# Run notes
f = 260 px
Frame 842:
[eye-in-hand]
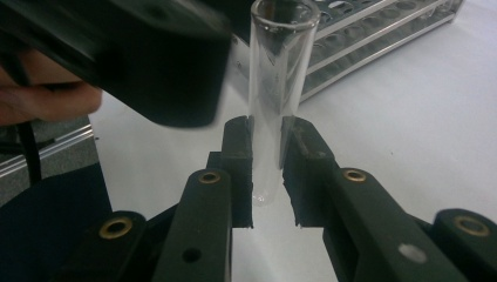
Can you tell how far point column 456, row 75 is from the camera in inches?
9.7 inches

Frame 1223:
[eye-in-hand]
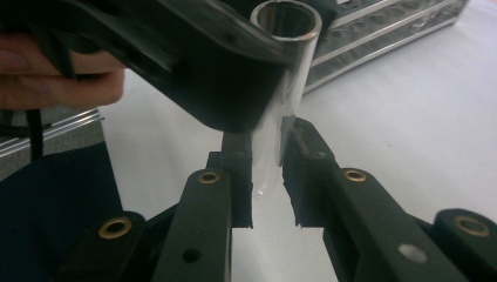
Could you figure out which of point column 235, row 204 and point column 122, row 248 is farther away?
point column 235, row 204

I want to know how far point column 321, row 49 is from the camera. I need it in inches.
8.6 inches

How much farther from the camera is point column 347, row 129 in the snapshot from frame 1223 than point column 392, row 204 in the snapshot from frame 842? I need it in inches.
6.4 inches

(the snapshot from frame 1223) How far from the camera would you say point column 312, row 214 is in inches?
3.2 inches

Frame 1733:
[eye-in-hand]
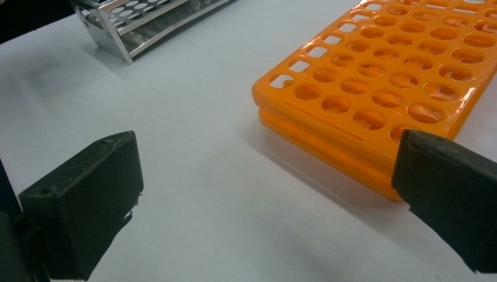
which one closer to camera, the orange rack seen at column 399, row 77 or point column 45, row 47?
the orange rack seen at column 399, row 77

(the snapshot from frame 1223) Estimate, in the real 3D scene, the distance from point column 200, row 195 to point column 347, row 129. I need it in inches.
7.4 inches

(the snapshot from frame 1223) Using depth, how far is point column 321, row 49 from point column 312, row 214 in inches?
7.0 inches

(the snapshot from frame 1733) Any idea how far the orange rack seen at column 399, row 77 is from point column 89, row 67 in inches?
14.5 inches

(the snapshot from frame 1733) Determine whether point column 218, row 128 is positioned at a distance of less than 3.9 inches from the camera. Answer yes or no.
no

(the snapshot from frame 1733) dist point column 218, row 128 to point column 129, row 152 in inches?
6.0 inches

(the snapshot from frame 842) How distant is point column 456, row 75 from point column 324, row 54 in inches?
5.6 inches

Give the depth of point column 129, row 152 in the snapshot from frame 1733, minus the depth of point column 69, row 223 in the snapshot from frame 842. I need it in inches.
-6.4 inches

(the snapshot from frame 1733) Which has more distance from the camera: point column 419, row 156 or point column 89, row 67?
point column 89, row 67

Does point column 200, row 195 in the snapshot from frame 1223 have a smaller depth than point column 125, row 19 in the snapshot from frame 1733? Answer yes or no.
yes

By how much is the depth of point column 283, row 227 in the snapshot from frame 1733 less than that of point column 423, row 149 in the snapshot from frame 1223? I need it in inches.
1.6 inches

